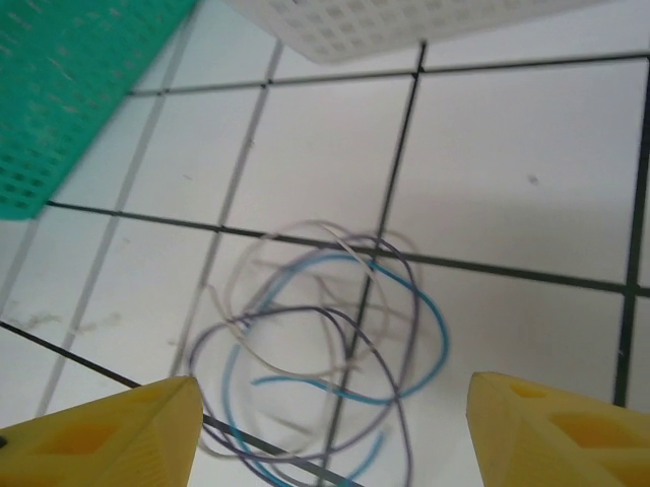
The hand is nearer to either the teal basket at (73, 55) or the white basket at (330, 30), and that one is the white basket.
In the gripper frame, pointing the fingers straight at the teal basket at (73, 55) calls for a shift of 17.4 cm left and 6.9 cm up.
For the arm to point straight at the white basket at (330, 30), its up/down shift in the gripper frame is 8.0 cm up.
